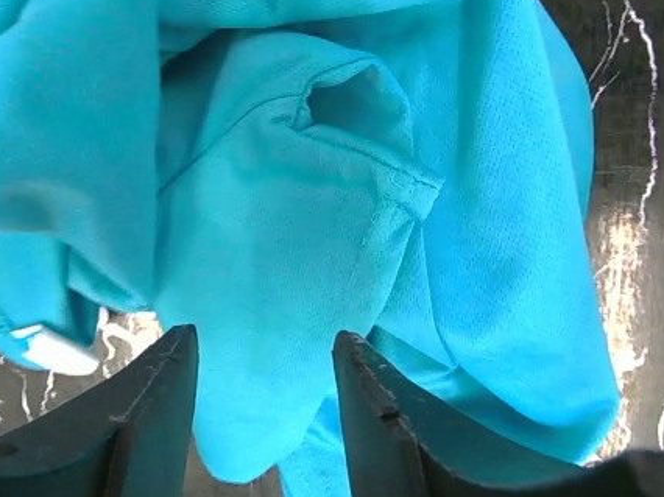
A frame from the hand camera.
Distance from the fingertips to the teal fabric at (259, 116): 6.7 centimetres.
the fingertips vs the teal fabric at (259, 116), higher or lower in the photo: Lower.
